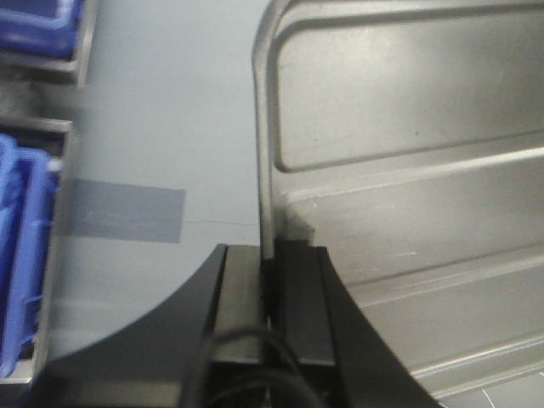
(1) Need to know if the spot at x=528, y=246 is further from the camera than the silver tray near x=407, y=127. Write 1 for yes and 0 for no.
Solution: 1
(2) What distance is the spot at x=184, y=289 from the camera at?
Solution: About 8.9 centimeters.
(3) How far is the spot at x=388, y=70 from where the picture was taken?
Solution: About 14.1 centimeters.
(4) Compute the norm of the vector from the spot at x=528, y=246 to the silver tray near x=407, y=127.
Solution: About 8.2 centimeters.
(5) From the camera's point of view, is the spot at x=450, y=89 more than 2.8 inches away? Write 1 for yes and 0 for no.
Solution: 1
